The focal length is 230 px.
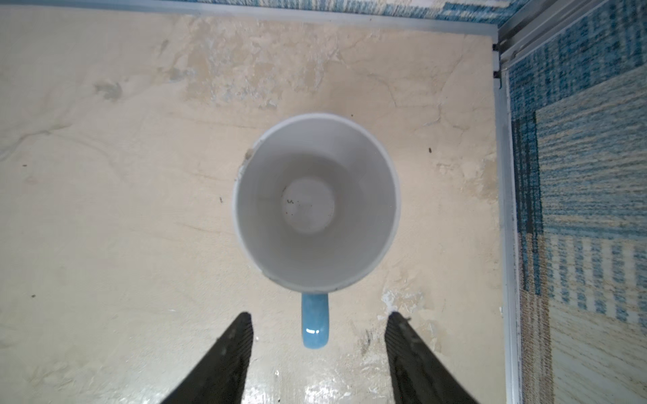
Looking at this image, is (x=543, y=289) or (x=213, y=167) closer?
(x=213, y=167)

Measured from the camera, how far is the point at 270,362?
20.4cm

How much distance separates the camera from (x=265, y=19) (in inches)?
8.89

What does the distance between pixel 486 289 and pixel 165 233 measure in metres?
0.308

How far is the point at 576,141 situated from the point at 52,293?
19.26 inches

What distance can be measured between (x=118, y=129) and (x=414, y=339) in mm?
262

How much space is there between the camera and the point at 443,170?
0.752 ft

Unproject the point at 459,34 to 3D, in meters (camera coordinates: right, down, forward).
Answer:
(0.147, -0.161, 0.238)

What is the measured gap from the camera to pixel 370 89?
225 mm

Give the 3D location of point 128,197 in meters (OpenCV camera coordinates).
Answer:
(-0.165, -0.002, 0.197)

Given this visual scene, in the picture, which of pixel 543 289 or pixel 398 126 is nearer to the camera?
pixel 398 126

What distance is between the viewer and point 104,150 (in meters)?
0.197

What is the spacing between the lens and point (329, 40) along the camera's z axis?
0.730 ft

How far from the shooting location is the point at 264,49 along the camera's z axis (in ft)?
0.706

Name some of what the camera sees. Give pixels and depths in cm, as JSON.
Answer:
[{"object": "mug", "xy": [315, 202], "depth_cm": 21.4}]

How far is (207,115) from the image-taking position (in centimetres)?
20.7

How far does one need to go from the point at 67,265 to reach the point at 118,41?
18.7cm
